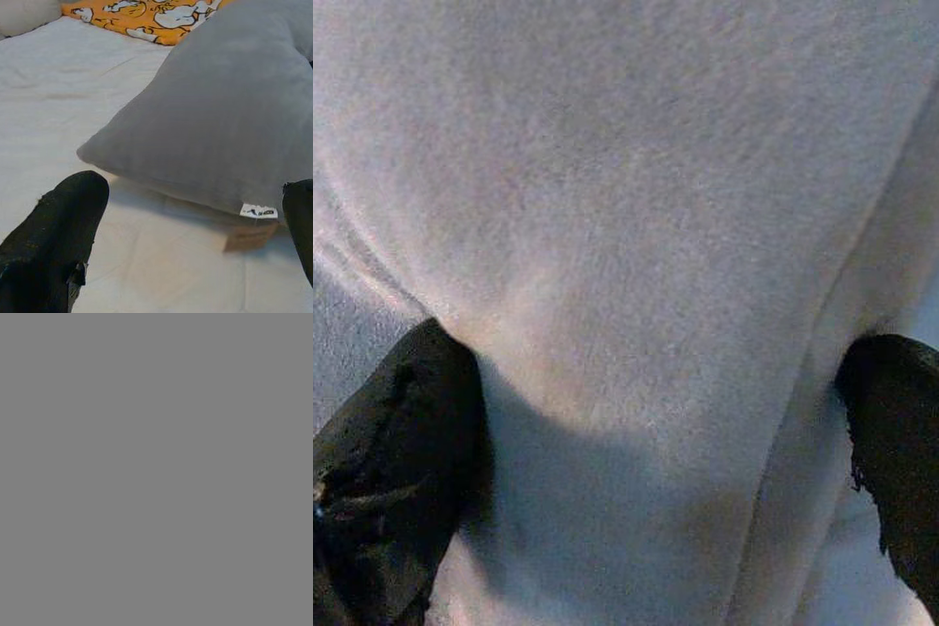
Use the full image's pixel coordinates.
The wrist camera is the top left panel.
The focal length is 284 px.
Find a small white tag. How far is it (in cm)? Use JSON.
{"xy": [257, 212], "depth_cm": 22.4}
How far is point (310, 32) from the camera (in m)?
0.30
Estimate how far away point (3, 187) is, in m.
0.39
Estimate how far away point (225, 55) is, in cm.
25.4
